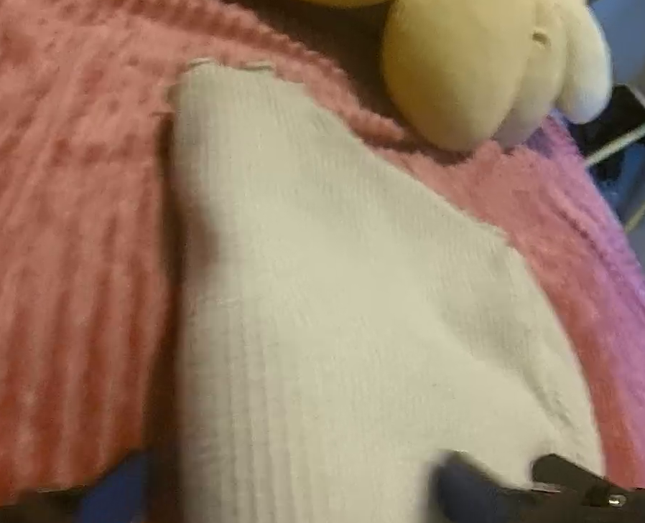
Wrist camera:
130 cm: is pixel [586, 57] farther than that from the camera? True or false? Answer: false
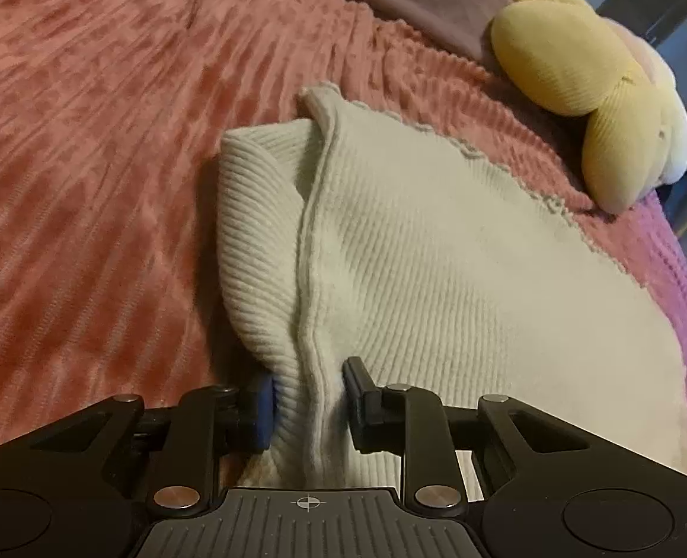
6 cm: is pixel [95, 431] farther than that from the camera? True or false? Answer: true
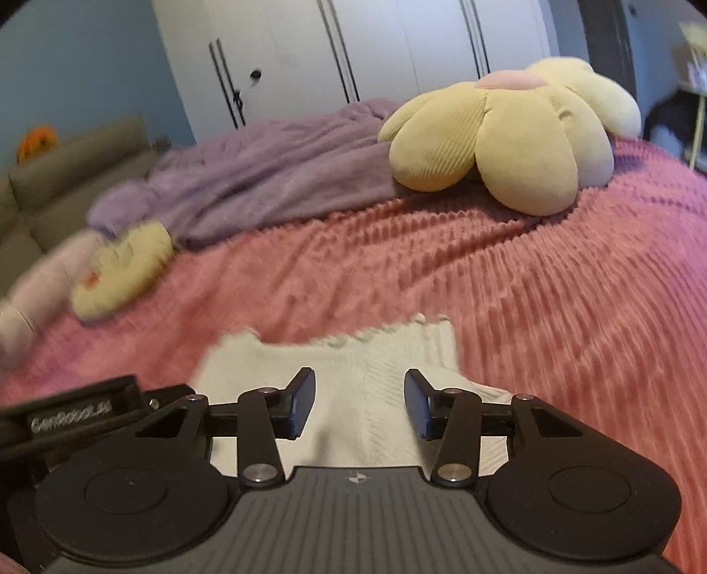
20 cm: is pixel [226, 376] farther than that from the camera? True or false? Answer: true
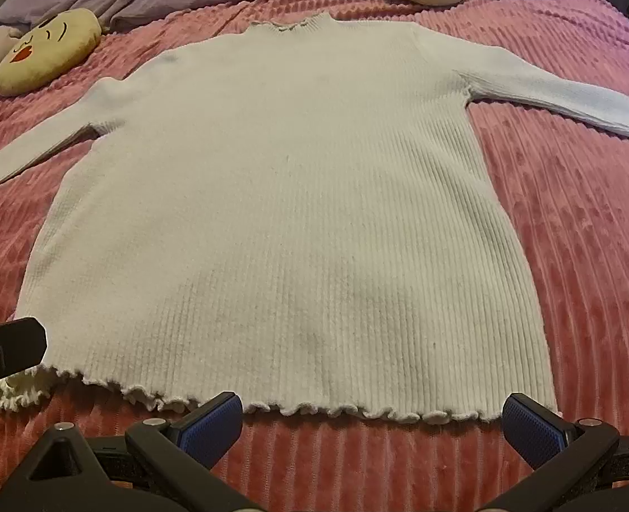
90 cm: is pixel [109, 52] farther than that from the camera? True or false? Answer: false
